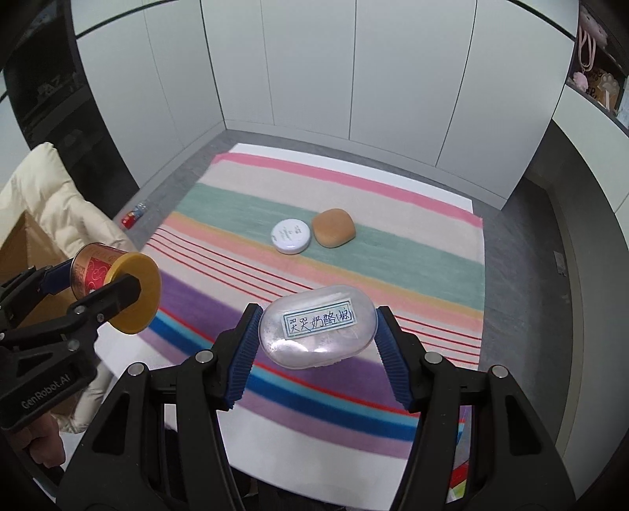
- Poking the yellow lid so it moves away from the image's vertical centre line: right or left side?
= right
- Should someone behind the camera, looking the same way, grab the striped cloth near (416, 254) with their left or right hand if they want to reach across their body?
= left
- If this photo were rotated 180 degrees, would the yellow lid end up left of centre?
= no
